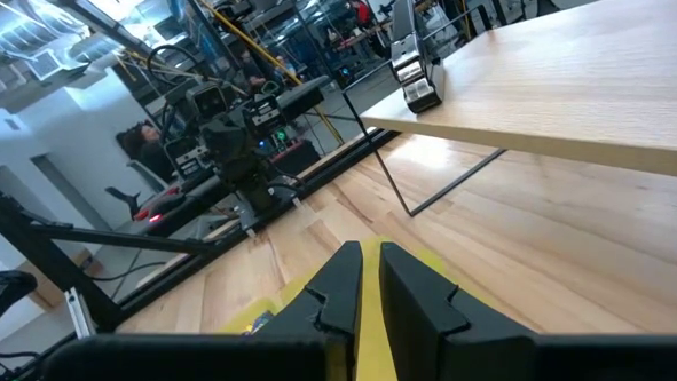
Is point 80,201 less than 1900 millimetres away from where the picture was taken? Format: JSON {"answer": false}
Say the depth of point 671,52. (Unit: millimeters) Format: JSON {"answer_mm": 184}
What's the additional depth of point 368,20 compared with point 631,303, in millimeters? Format: JSON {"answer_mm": 4275}
Can you tell if point 489,169 is closer to the camera than point 367,312? Format: JSON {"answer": false}
How far into the scene is point 382,122, counting from the camera, in millimeters? Format: JSON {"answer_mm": 371}
What's the spatial distance between point 489,169 and point 631,303, in millimeters? Format: JSON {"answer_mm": 262}
